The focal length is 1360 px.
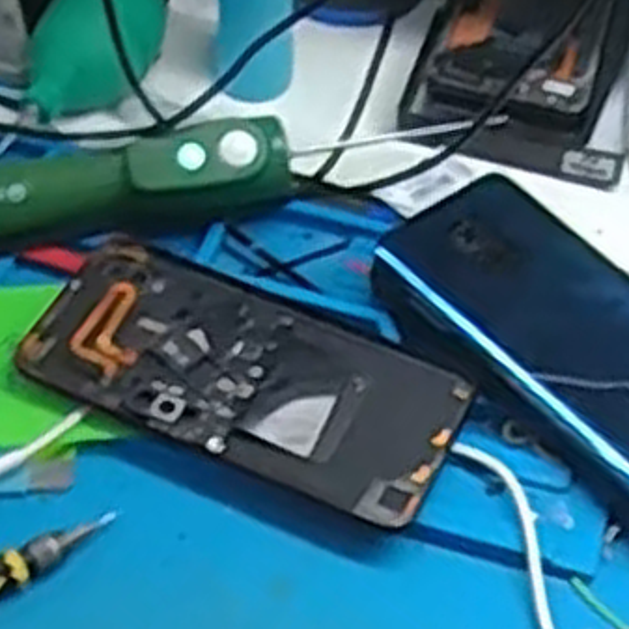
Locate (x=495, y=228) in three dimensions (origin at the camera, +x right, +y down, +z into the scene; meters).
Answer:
(0.071, -0.034, 0.531)

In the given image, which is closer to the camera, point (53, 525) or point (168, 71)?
point (53, 525)

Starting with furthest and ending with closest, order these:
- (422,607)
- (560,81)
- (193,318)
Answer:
(560,81) → (193,318) → (422,607)

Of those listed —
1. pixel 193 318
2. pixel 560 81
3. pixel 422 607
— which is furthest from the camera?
pixel 560 81

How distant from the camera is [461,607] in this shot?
1.475ft

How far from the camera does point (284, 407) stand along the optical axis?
0.486 meters

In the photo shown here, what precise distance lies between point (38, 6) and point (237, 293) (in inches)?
6.85

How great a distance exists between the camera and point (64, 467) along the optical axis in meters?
0.483

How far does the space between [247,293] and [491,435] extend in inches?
4.27

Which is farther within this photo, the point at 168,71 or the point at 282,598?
the point at 168,71

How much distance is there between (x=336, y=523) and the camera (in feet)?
1.534

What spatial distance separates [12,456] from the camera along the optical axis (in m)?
0.480

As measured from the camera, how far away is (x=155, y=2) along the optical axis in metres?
0.614

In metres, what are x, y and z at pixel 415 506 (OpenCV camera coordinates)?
(0.035, 0.066, 0.467)

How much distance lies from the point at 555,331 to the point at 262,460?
0.116m

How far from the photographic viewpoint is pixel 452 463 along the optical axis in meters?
0.478

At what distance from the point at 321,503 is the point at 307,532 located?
1.1 centimetres

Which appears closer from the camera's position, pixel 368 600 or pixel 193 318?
pixel 368 600

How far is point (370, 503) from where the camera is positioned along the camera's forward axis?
0.466 meters

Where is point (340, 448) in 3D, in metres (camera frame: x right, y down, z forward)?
(0.009, 0.047, 0.479)

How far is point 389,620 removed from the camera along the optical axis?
0.448 meters

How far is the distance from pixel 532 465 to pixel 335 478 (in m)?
0.071

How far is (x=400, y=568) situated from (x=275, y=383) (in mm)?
82
